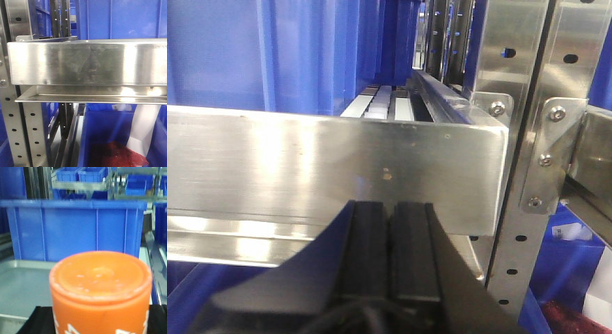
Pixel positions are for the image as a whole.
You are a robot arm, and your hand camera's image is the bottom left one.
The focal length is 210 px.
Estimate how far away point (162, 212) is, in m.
0.744
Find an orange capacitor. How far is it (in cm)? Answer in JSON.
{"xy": [100, 307], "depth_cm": 7.3}
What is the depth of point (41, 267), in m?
0.534
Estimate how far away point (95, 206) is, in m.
0.480
